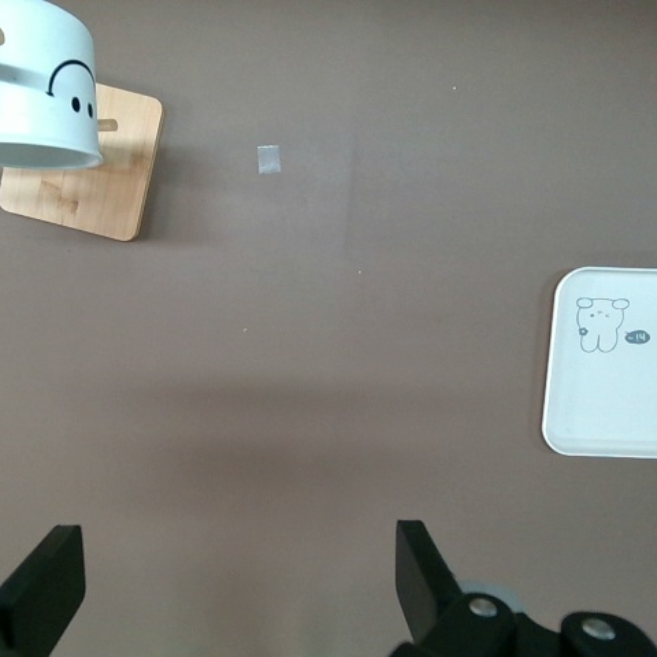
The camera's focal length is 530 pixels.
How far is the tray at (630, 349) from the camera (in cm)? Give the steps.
Real span ≈ 22.1 cm
Edge pixels: (625, 457), (631, 268)
Span in pixels = √((631 − 625)² + (457 − 268)²) = 189 px
Distance from the camera = focal length × real span ÷ span in pixels = 530 × 22.1 ÷ 189 = 62.0 cm
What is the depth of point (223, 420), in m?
0.63
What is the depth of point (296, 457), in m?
0.63
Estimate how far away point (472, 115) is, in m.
0.58
